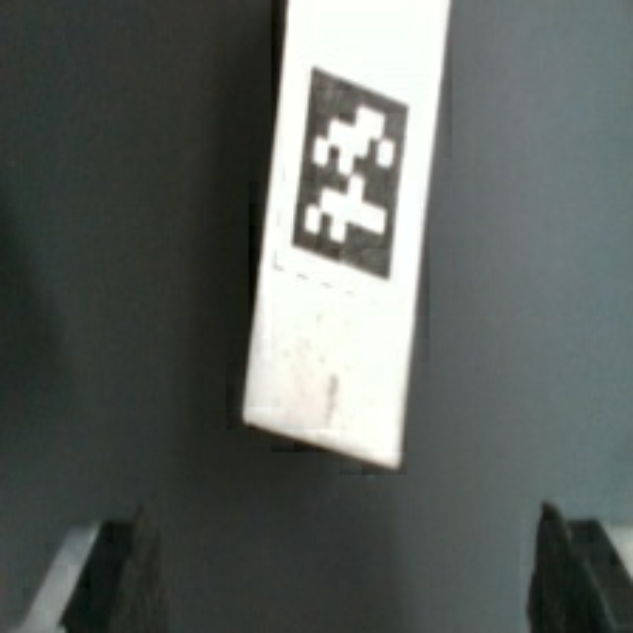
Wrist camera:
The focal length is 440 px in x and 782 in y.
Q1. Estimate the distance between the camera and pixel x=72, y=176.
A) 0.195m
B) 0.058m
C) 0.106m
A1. C) 0.106m

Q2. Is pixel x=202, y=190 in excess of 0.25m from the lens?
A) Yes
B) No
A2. B) No

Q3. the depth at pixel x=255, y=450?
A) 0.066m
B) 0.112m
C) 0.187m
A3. B) 0.112m

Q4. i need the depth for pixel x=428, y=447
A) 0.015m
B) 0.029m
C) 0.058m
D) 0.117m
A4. D) 0.117m

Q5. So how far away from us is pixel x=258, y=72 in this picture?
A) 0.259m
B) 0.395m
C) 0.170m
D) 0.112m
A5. D) 0.112m

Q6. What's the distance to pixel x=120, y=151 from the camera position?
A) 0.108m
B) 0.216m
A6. A) 0.108m

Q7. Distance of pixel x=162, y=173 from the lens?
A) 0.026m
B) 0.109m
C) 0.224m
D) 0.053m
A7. B) 0.109m

